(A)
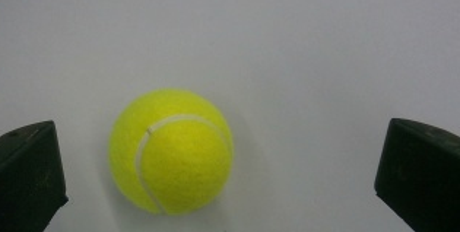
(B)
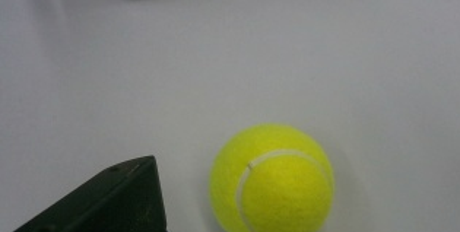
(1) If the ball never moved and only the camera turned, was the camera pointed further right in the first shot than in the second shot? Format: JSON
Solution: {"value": "yes"}
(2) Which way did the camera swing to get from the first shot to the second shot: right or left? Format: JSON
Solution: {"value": "left"}
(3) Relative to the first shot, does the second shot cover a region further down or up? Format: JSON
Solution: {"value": "up"}
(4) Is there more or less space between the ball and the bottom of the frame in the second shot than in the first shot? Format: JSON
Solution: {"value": "less"}
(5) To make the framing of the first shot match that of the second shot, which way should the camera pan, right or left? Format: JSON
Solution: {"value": "left"}
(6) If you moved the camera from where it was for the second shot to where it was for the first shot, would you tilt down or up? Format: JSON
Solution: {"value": "down"}
